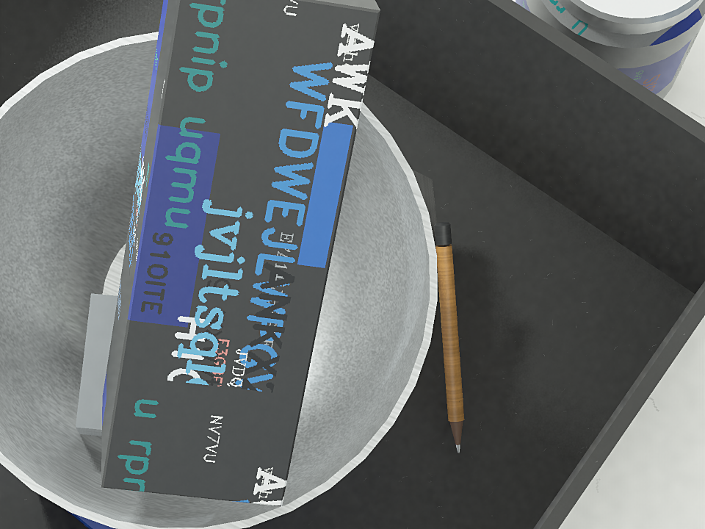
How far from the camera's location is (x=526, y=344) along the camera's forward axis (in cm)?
85.9

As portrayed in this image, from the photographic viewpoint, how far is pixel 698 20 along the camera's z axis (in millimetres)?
789

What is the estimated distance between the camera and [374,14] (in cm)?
60.2

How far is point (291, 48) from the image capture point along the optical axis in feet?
1.979

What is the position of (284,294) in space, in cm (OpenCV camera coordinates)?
(-2.4, 1.1, 63.7)

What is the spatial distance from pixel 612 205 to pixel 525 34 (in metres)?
0.133

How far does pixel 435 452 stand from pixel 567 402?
2.62 inches

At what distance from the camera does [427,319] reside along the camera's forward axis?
2.295ft

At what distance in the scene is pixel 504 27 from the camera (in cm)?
73.7

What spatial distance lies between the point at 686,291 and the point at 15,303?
31.9cm

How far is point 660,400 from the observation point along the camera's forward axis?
85.5cm

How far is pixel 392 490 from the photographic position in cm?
84.1

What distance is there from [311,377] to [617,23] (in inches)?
7.80

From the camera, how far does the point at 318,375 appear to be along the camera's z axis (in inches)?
30.05

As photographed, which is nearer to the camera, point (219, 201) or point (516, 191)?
point (219, 201)

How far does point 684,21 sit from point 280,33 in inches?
9.89

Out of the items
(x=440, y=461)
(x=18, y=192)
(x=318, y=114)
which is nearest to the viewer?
(x=318, y=114)

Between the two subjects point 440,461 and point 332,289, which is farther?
point 440,461

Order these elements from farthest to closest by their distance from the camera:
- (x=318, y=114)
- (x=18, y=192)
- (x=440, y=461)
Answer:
(x=440, y=461) → (x=18, y=192) → (x=318, y=114)

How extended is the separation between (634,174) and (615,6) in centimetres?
7.2

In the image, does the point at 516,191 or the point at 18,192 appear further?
the point at 516,191

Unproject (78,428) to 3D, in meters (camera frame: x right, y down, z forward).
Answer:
(-0.109, 0.066, 0.726)

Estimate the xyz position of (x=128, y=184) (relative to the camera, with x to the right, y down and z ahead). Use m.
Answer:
(-0.095, -0.034, 0.776)
